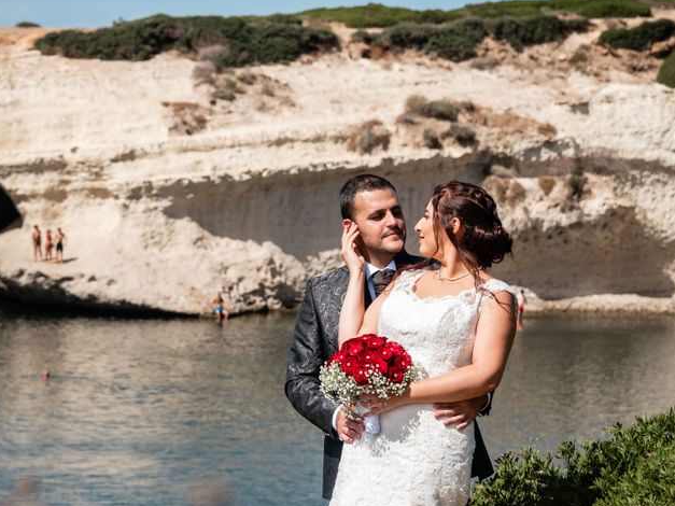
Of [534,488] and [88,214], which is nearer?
[534,488]

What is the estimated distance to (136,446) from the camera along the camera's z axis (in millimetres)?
15919

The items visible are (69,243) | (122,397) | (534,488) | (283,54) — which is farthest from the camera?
(283,54)

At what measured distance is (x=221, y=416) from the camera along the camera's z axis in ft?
58.0

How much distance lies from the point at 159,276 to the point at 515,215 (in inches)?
391

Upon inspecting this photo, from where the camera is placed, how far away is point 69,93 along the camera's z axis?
30.8 m

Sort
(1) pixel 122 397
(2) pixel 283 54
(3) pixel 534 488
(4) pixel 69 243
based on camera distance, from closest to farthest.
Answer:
(3) pixel 534 488, (1) pixel 122 397, (4) pixel 69 243, (2) pixel 283 54

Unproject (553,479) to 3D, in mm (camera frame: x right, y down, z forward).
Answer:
(1448, 1518, 7142)

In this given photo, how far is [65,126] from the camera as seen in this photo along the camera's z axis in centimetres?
2971

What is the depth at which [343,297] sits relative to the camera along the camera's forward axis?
549cm

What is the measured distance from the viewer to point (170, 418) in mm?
17496

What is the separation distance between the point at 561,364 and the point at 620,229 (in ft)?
28.8

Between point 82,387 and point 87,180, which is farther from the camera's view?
point 87,180

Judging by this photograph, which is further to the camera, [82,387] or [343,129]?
[343,129]

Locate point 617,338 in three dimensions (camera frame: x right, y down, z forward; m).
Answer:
(6.83, 2.09, 26.14)

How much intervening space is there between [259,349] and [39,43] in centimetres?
1616

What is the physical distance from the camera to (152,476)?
14.4 meters

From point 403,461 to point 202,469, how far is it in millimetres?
10278

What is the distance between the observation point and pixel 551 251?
100 ft

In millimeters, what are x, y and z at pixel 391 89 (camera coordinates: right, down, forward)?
(1628, -4949, 32275)

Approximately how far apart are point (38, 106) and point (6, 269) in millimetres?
5074

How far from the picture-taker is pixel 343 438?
200 inches

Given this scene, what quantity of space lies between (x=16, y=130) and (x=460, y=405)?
26.8 m
